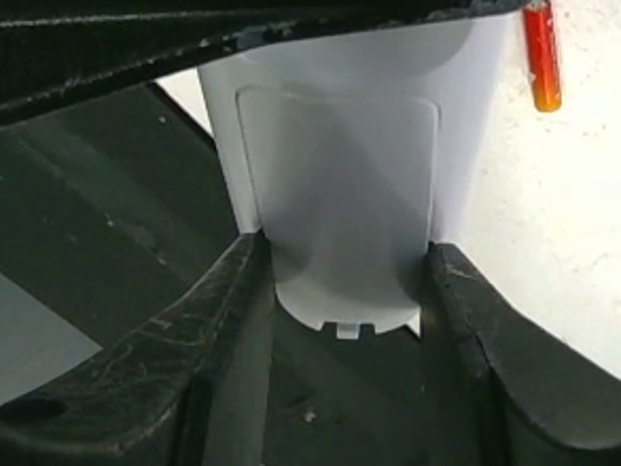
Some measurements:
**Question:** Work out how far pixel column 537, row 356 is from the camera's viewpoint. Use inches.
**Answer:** 3.5

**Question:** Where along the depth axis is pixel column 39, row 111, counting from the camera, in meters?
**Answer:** 0.085

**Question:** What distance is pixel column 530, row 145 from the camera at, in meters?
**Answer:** 0.321

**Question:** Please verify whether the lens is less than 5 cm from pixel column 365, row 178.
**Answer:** no

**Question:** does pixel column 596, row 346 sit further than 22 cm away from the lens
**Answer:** yes

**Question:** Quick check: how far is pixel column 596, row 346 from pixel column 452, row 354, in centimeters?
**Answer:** 33.4

